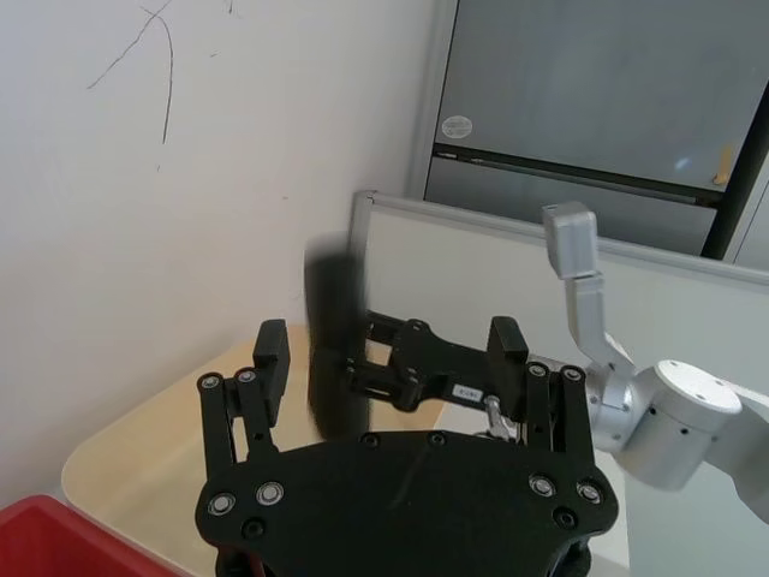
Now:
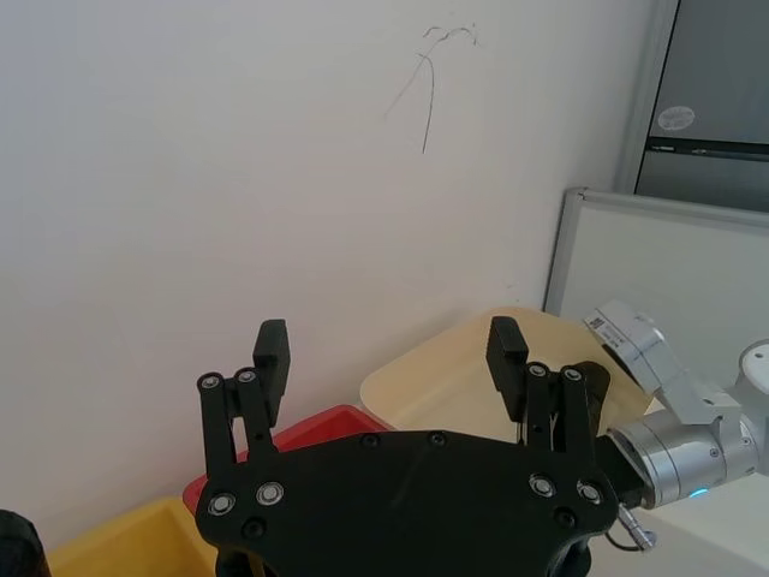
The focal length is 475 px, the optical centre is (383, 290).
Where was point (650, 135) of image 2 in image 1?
[436, 140]
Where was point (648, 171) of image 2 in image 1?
[435, 176]
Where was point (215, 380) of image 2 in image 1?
on the gripper
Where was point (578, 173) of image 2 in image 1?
[368, 175]
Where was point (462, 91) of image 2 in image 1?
[215, 69]
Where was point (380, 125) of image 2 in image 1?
[84, 98]
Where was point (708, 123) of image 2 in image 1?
[484, 134]
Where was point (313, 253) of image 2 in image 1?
out of view
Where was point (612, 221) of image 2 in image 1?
[401, 226]
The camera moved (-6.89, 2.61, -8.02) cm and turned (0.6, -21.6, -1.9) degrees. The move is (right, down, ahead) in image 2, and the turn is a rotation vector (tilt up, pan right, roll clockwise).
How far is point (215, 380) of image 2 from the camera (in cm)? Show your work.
Same point in image 1: it moves with the camera, so can't triangulate
Depth by eye ≈ 15.8 cm
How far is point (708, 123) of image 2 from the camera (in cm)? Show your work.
Same point in image 1: (484, 134)
Lens distortion: small
Corrected for the turn = (484, 134) rotated by (-0.6, 21.6, 1.9) degrees = (704, 120)
Parallax in x = 704 − 708 = -4 px, too small to triangulate
Depth by eye ≈ 95.2 cm
